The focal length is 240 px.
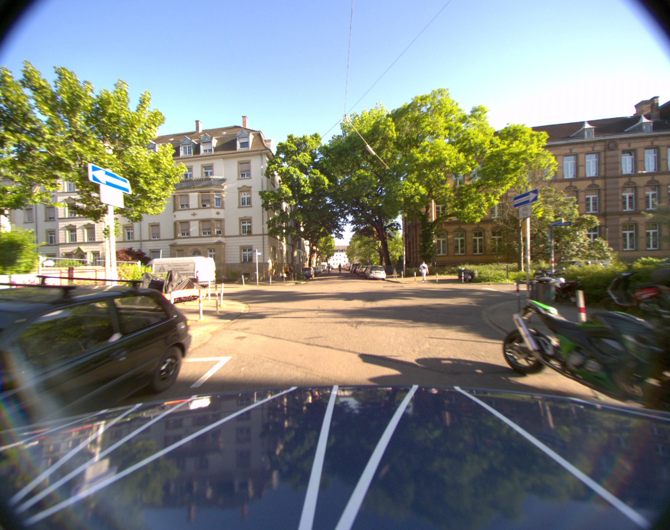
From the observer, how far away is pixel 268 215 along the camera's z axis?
25758 millimetres

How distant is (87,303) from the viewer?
2.58 meters

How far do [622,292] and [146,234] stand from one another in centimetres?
3767

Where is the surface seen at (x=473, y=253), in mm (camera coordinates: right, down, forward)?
(17351, -1759, 29828)

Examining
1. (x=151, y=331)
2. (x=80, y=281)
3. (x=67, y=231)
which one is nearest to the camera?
(x=151, y=331)

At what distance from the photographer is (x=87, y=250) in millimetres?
28822

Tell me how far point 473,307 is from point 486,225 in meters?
25.9

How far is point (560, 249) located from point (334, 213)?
22.9 metres

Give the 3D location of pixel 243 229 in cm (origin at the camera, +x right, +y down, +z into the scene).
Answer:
(-1050, -430, 2675)

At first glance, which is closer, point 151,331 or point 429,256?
point 151,331

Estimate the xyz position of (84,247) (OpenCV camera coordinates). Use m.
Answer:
(-30.97, -2.50, 28.90)

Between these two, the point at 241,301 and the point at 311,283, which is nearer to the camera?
the point at 241,301

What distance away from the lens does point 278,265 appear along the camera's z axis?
2951cm

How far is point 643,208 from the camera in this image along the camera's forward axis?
26780mm

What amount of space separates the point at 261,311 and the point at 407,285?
37.9 ft

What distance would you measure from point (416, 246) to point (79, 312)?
34119mm

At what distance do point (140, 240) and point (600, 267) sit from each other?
38.6m

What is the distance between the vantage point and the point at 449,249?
30233 millimetres

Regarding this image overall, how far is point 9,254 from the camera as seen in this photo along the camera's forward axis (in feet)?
17.2

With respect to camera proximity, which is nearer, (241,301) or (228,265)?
(241,301)

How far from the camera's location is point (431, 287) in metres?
14.9

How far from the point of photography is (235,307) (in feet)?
33.4

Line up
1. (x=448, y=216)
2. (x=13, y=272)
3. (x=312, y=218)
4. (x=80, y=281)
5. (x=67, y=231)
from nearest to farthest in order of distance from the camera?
(x=13, y=272)
(x=80, y=281)
(x=312, y=218)
(x=448, y=216)
(x=67, y=231)
